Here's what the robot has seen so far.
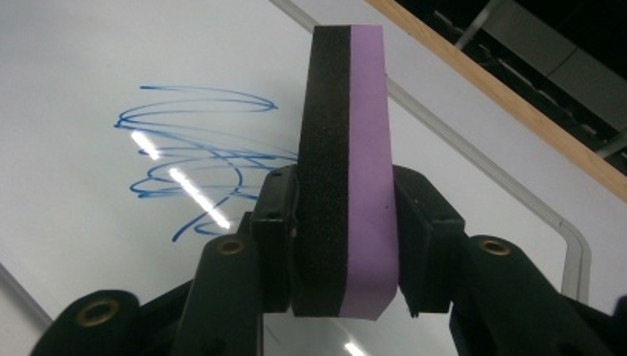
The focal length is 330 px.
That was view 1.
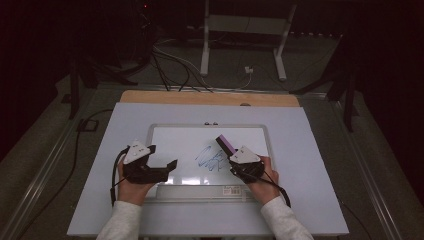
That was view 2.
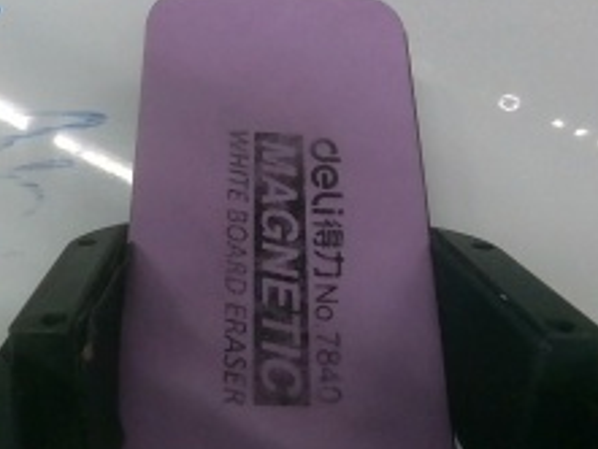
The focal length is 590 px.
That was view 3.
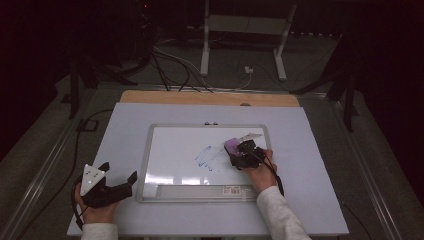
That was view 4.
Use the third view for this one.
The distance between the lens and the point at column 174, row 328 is 0.079 metres.
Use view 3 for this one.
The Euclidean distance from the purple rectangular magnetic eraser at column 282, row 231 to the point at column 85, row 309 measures 0.030 metres.
